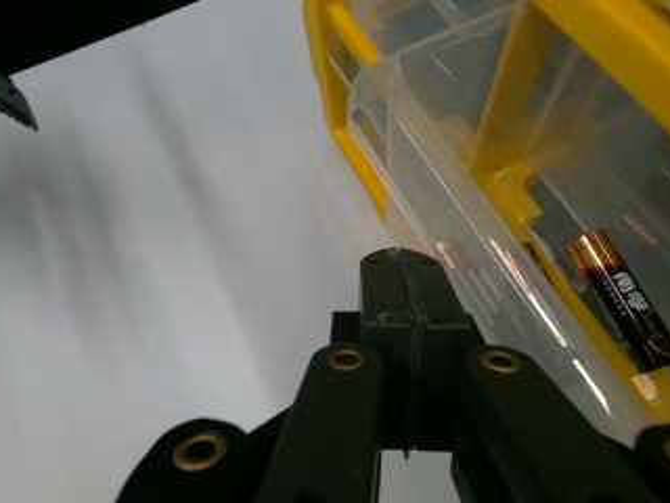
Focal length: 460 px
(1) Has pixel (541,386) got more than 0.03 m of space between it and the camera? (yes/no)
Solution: Yes
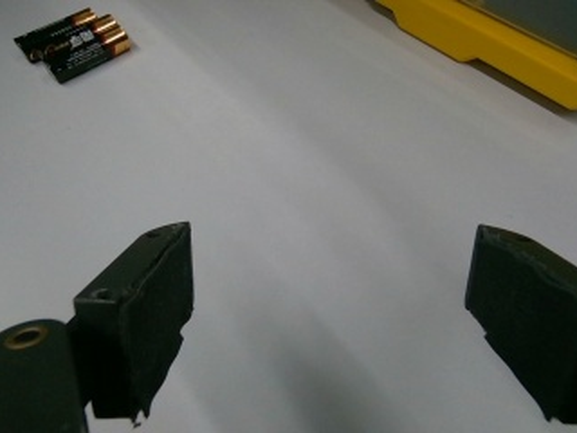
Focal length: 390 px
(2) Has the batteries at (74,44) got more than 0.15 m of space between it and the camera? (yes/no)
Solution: Yes
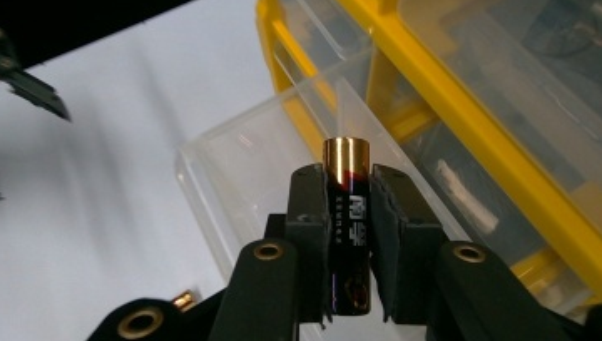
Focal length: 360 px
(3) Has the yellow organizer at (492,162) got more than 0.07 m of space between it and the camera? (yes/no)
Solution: Yes
